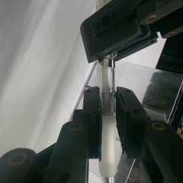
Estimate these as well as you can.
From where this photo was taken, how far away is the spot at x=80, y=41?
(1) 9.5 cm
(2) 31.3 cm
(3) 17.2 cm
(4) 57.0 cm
3
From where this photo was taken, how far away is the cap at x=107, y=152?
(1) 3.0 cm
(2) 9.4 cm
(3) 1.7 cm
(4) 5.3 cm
2
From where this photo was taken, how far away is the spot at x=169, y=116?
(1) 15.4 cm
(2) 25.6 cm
1
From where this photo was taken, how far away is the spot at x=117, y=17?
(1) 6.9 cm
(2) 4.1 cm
1
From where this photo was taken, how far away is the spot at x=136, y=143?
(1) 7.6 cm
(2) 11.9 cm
1
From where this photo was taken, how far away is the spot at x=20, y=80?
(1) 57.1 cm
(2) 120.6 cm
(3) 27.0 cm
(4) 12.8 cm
4
